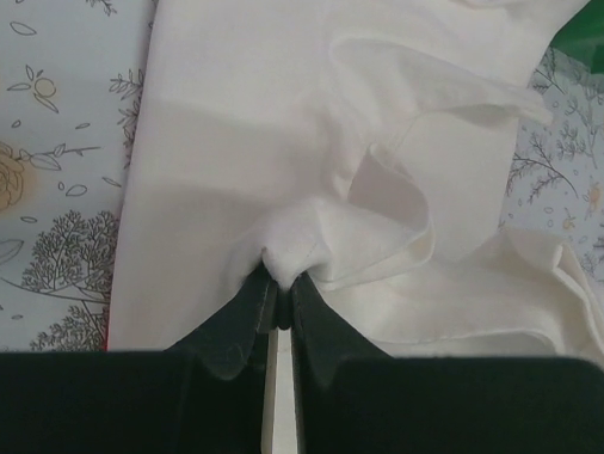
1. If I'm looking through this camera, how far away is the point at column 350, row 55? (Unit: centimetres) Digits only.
25.1
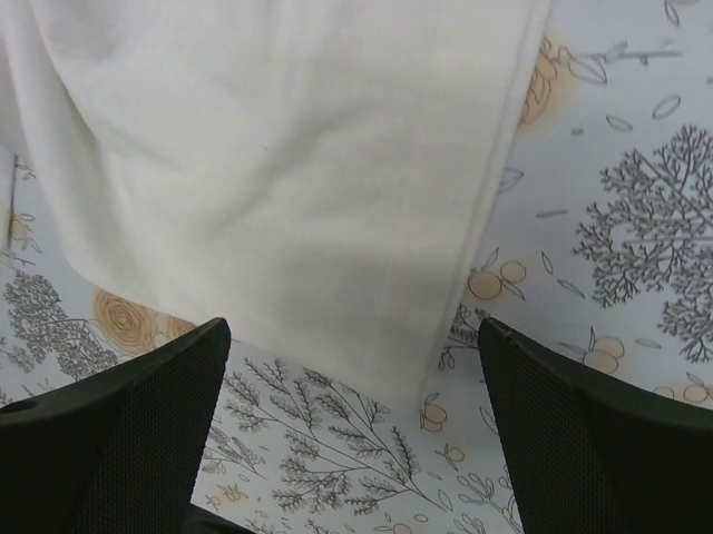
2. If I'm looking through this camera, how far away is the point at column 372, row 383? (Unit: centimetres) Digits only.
18.5
